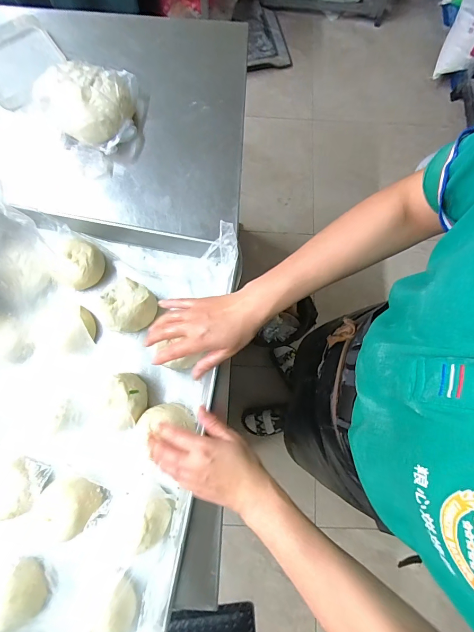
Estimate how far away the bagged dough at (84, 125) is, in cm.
56.1
